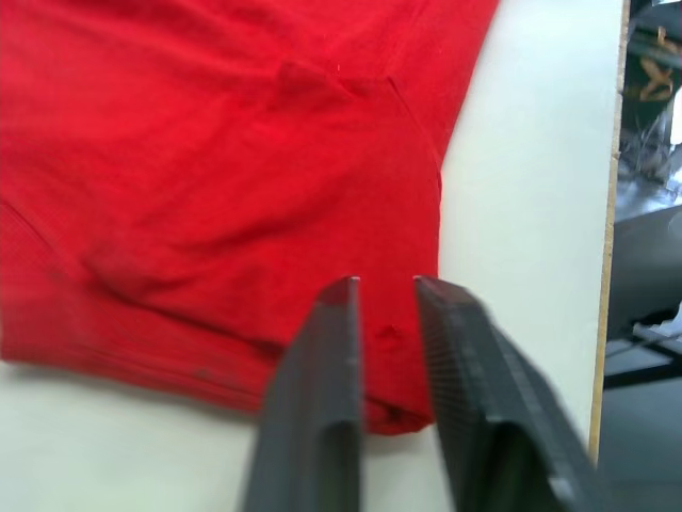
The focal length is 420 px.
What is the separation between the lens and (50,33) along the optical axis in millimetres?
187

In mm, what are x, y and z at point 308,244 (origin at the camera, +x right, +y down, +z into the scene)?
(-11, -3, 138)

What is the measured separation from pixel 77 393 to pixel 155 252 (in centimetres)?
4.4

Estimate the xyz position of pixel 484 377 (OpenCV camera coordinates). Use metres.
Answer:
(0.022, 0.018, 0.063)

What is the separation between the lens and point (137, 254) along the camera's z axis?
0.411 ft

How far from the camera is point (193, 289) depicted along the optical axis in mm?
122

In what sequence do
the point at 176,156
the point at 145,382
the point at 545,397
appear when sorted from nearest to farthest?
the point at 545,397, the point at 145,382, the point at 176,156

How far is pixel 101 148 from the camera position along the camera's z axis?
155mm

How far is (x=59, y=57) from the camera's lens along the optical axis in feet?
0.599

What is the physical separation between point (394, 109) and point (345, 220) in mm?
63

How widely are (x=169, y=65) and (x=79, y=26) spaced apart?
0.048 meters

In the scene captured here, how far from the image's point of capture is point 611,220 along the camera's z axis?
0.170 m

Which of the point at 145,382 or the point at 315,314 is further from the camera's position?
the point at 145,382

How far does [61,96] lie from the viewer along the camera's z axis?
17.1 cm

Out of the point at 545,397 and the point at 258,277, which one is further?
the point at 258,277

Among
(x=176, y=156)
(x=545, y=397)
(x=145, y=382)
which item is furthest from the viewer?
(x=176, y=156)

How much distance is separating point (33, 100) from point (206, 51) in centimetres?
7.4

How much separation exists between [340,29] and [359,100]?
2.07 inches

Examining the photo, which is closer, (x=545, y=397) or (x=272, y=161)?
(x=545, y=397)

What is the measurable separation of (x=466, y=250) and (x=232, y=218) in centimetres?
8.4

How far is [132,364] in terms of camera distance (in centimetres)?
11.1

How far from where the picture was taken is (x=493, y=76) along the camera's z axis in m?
0.213

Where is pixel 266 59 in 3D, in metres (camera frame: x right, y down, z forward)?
(-0.034, -0.089, 0.190)
